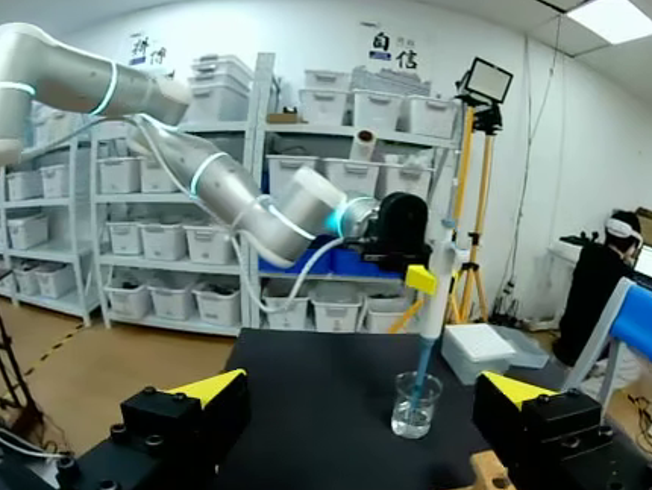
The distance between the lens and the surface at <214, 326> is 1.98 m.
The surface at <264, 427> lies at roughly 0.40 m from the camera.
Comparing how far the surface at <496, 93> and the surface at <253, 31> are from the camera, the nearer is the surface at <496, 93>.
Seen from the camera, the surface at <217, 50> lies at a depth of 2.05 m.
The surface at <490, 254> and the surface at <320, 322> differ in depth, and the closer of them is the surface at <320, 322>.
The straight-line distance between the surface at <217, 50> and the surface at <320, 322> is 2.15 m.
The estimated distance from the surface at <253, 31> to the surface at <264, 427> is 2.55 m.
